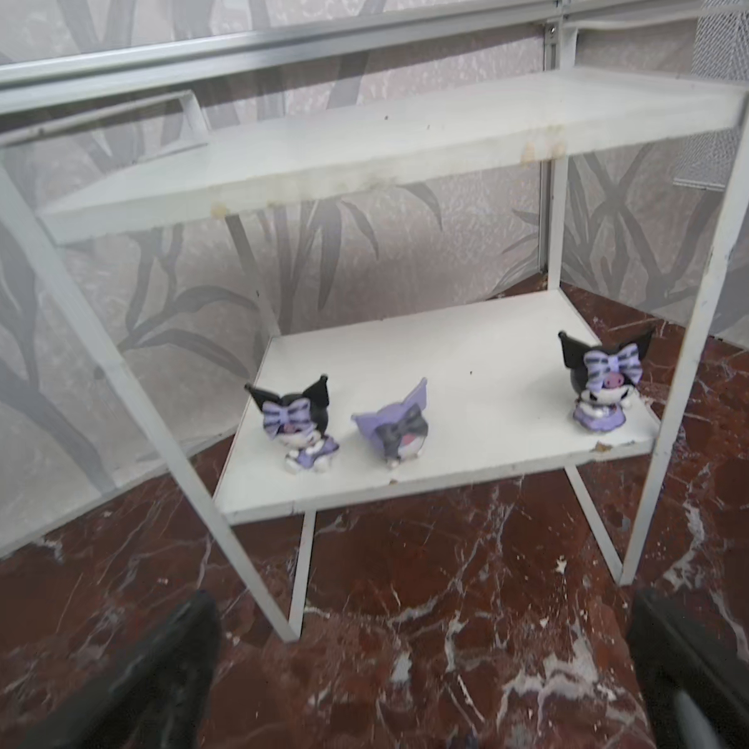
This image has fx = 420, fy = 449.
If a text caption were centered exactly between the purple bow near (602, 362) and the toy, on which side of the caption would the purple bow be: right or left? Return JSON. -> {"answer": "right"}
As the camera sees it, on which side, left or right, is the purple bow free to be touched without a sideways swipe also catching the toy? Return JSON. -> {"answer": "right"}
